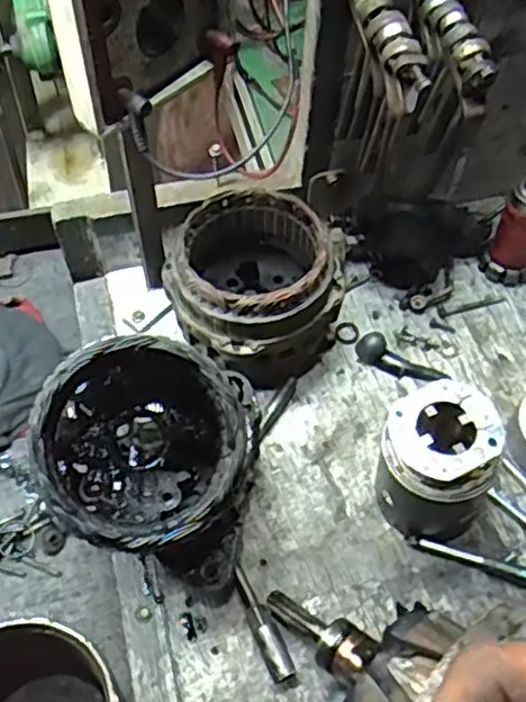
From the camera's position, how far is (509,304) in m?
0.677

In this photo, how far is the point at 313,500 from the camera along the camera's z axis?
565 mm

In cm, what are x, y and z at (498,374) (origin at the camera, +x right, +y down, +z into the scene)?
(20.5, 2.0, 63.8)

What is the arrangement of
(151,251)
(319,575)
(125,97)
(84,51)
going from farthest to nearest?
(151,251) > (319,575) > (125,97) > (84,51)

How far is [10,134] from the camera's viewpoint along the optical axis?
947 mm

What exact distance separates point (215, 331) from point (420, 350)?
206 mm

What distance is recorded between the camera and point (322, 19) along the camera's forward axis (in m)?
0.520

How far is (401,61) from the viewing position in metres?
0.455

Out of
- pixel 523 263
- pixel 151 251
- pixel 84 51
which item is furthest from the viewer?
pixel 523 263

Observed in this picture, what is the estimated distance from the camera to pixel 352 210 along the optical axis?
66.0 centimetres

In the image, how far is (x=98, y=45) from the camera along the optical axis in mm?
396

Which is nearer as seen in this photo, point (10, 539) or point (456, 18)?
point (456, 18)

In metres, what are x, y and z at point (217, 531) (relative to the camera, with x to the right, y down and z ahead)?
(-0.031, 0.122, 0.489)

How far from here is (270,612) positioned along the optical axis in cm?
50.6

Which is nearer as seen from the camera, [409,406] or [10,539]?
[409,406]

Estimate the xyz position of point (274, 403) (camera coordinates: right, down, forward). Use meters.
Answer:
(0.010, 0.044, 0.603)

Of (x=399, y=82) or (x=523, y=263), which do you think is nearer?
(x=399, y=82)

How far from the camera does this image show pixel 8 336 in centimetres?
68.8

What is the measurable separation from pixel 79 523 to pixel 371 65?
356 mm

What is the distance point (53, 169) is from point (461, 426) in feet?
2.165

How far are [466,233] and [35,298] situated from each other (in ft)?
1.392

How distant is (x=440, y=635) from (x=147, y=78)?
375 mm

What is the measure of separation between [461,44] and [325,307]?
0.205 meters
